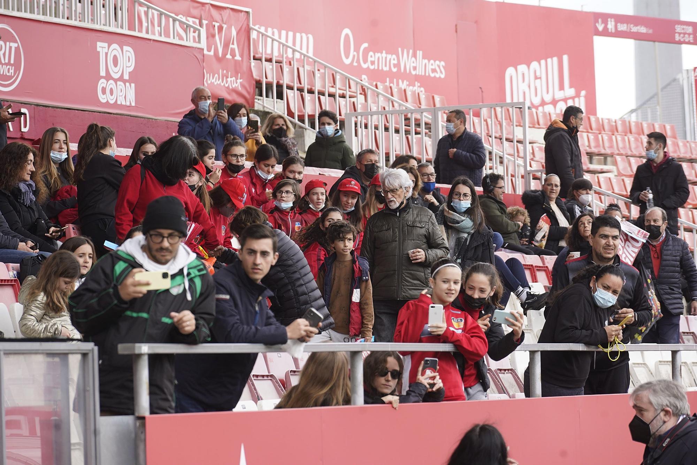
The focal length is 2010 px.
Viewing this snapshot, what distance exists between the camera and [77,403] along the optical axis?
7.59 metres

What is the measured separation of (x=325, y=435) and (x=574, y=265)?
511cm

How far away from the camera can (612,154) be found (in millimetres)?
43812

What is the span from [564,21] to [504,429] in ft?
129

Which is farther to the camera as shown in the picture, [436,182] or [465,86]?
[465,86]

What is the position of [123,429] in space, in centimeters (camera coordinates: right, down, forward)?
(-88, 78, 793)

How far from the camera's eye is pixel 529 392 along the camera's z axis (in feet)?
40.2

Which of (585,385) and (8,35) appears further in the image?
(8,35)

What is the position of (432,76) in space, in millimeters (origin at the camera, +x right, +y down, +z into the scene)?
(1761, -3284, 42312)

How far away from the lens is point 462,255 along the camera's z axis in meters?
15.7

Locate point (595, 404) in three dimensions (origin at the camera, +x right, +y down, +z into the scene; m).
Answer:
(1.56, 1.09, 12.74)

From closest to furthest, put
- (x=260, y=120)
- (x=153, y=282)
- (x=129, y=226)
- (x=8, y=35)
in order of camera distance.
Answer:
(x=153, y=282), (x=129, y=226), (x=8, y=35), (x=260, y=120)

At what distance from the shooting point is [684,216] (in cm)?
3909

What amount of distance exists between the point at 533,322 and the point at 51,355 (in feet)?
33.5

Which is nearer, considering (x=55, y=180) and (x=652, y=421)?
(x=652, y=421)

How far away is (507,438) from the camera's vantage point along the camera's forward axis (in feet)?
37.7

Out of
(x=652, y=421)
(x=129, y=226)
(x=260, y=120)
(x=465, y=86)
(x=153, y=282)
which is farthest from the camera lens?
(x=465, y=86)

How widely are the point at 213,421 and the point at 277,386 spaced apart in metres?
4.16

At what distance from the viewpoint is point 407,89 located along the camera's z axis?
3881cm

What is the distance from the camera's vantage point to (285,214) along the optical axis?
51.4ft

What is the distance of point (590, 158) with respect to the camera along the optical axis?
43812mm

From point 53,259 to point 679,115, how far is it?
4633 centimetres

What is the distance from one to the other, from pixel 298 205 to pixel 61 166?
245cm
